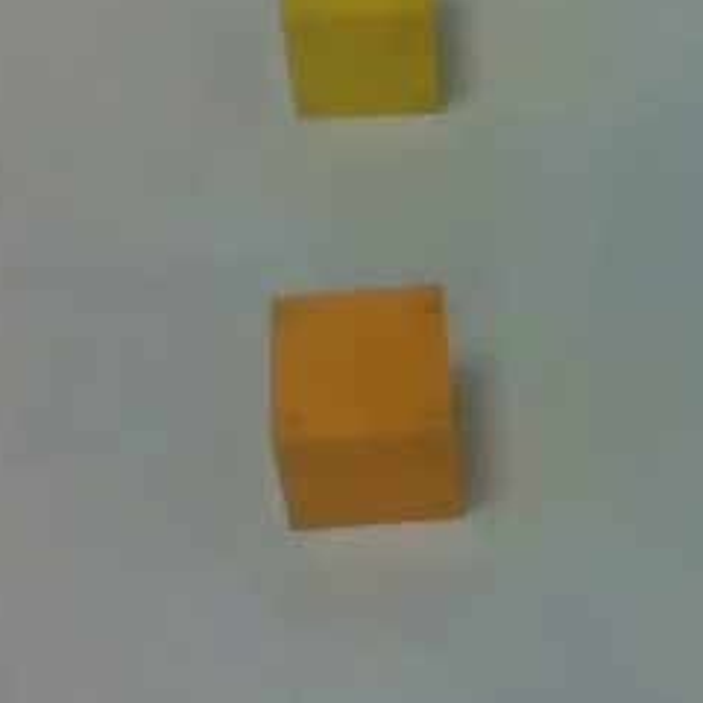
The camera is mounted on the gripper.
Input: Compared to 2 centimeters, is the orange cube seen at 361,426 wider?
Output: Yes
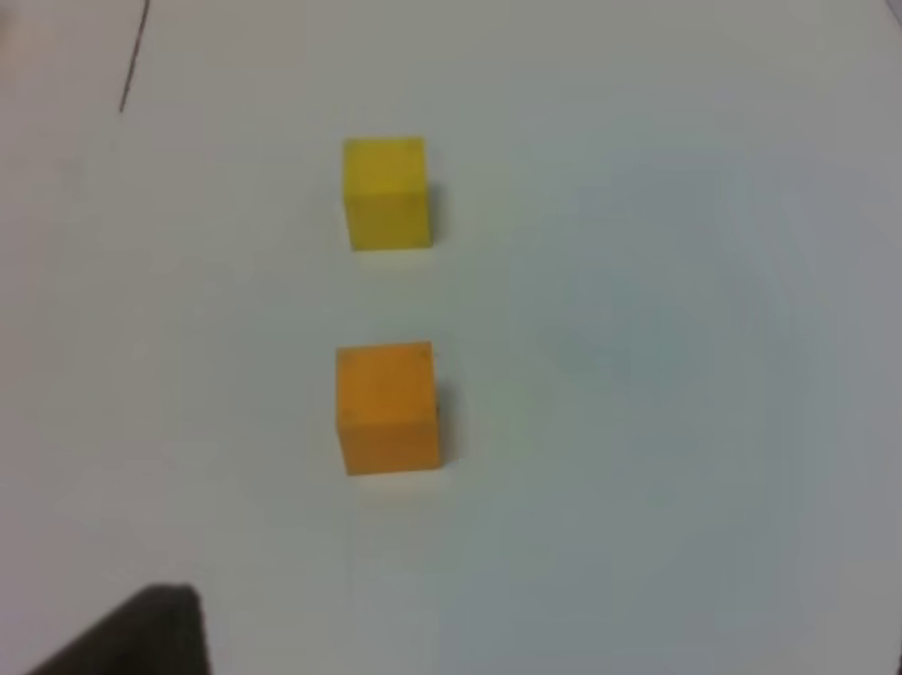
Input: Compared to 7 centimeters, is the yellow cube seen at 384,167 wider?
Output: No
